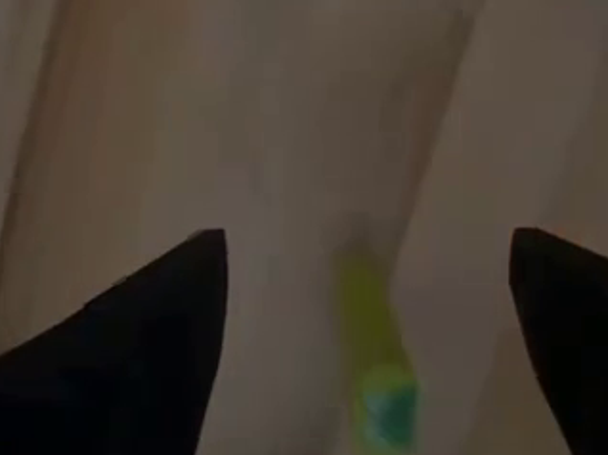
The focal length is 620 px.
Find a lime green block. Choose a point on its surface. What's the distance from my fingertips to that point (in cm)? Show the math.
Where the fingertips would meet: pixel (371, 252), depth ≈ 11.0 cm
Lime green block: pixel (377, 358), depth ≈ 15.8 cm
Ahead = object depth - fingertip depth = 15.8 - 11.0 = 4.8 cm
Right of the fingertips ≈ 0.6 cm
Down from the fingertips ≈ 3.5 cm
Straight-line distance = sqrt(ahead^2 + right^2 + down^2) = sqrt(4.8^2 + 0.6^2 + 3.5^2) = 6.0 cm
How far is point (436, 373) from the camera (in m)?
0.231
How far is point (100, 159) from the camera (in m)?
0.215
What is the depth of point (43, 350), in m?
0.063
